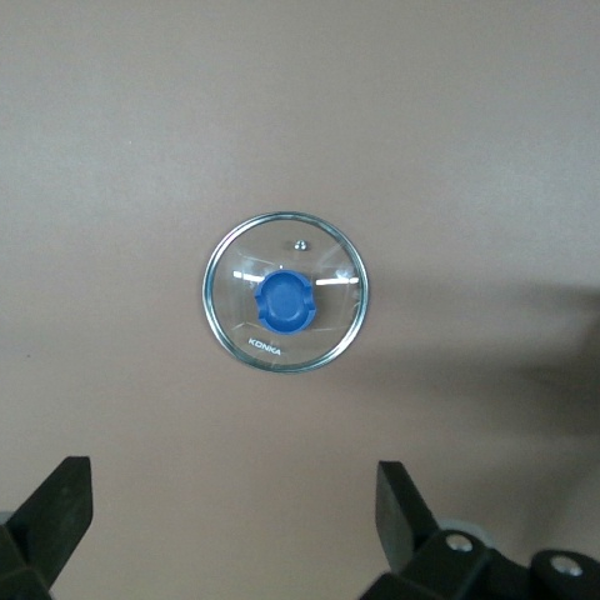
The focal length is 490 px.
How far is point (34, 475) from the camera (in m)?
0.56
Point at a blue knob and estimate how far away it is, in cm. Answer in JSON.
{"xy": [284, 294], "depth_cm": 45.5}
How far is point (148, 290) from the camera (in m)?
0.52
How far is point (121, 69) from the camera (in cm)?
48.7
